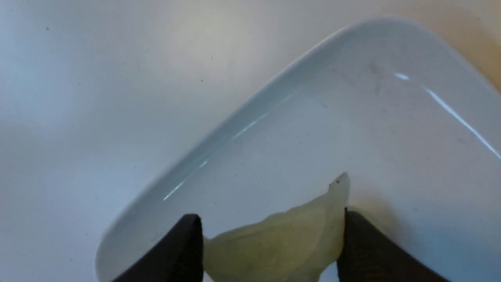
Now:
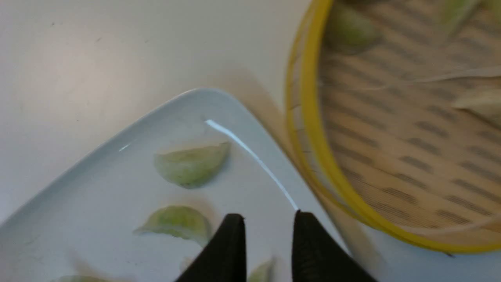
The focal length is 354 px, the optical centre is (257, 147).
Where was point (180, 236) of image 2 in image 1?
hidden
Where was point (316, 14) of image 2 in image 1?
out of view
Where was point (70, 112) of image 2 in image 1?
[187, 64]
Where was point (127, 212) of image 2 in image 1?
[262, 203]
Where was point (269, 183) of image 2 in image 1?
[489, 174]
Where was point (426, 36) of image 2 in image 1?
out of view
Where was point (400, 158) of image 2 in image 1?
out of view
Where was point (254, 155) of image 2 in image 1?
[467, 126]
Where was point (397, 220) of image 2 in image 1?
out of view
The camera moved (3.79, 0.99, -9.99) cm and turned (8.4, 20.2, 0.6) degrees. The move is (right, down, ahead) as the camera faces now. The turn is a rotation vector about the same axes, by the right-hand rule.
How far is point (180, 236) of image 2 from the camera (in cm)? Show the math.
Same point in image 1: hidden, so can't triangulate
Estimated depth ~ 29.4 cm
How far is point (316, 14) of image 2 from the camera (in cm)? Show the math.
Same point in image 1: out of view, so can't triangulate
Estimated depth ~ 23.0 cm
